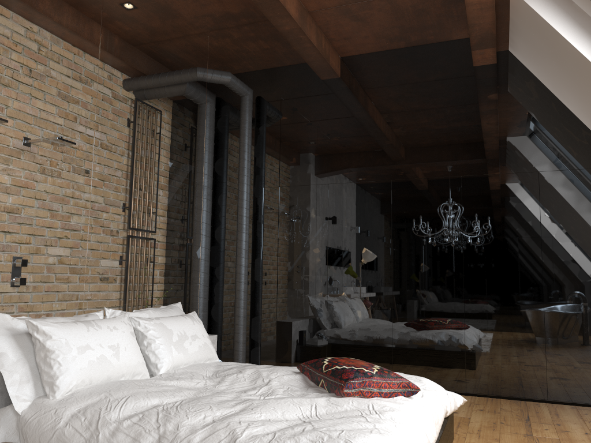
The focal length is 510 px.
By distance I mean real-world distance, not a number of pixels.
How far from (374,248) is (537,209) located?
1.51 meters

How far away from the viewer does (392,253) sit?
16.4 feet

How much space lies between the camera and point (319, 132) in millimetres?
5439

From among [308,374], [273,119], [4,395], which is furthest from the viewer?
[273,119]

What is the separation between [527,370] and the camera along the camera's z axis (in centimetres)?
445

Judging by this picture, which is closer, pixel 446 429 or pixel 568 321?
pixel 446 429

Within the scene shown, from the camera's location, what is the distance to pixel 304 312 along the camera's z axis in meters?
5.27

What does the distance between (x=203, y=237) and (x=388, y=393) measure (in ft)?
11.0

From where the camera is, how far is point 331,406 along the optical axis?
2434 mm

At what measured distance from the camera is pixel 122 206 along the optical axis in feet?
12.5

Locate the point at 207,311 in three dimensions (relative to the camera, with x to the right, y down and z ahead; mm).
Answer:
(-951, 976, 5530)

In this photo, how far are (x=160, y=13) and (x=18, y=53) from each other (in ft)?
5.18

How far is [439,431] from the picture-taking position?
104 inches

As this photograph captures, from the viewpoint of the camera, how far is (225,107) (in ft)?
19.4

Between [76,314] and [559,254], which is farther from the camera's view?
[559,254]

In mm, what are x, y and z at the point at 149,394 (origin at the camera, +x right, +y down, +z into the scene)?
(-726, 858, 2540)

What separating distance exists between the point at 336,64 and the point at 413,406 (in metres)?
3.75

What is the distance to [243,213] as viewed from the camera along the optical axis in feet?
17.7

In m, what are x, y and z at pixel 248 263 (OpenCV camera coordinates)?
(-0.51, 0.46, 5.57)

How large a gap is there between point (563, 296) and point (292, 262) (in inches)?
100

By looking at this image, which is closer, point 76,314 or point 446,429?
point 446,429

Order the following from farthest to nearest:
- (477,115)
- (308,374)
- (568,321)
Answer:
(477,115) → (568,321) → (308,374)

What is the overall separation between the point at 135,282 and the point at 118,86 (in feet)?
4.84
